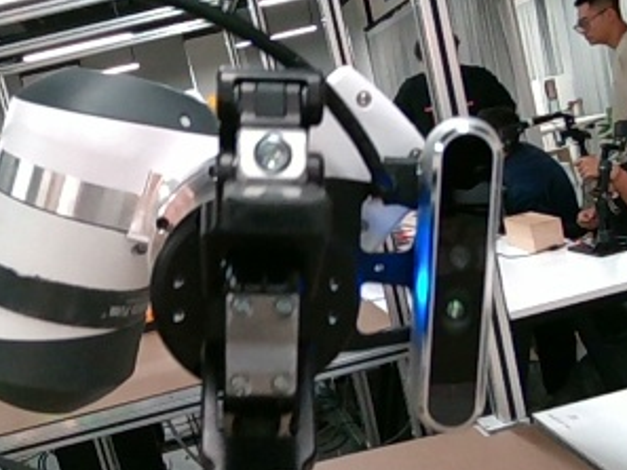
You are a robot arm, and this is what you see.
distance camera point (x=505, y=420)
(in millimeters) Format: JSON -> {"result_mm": 1273}
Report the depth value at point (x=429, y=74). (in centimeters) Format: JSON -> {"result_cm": 123.7}
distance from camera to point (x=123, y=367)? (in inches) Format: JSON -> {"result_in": 16.6}
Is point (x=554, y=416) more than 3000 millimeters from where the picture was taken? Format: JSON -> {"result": false}
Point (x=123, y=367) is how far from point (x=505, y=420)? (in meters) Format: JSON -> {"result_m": 0.963}
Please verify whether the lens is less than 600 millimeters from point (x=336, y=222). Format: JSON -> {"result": true}
